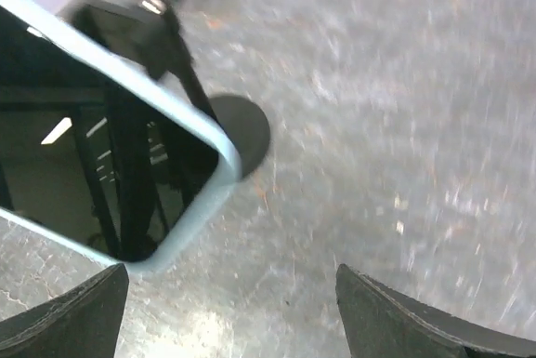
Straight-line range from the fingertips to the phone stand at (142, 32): 15.8 cm.
